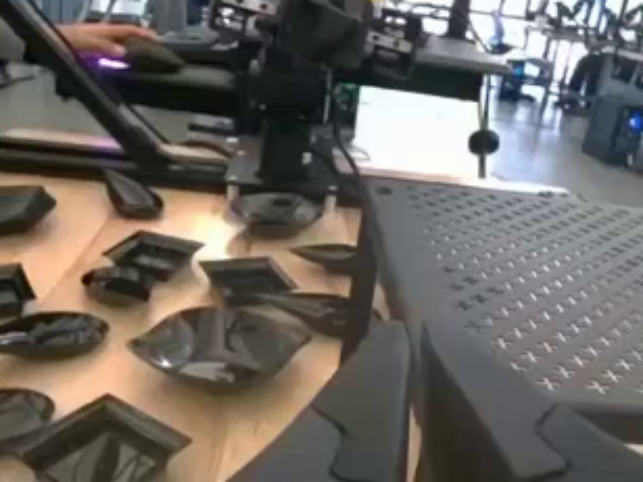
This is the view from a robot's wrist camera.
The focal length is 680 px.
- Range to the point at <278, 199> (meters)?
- 0.686 m.
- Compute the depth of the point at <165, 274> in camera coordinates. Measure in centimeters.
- 54.0 cm.
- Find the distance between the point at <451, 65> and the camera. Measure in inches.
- 40.4 in.
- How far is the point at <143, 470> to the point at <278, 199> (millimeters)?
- 388 mm.
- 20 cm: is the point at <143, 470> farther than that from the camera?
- Yes.
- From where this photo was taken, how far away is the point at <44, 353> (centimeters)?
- 42.1 cm.
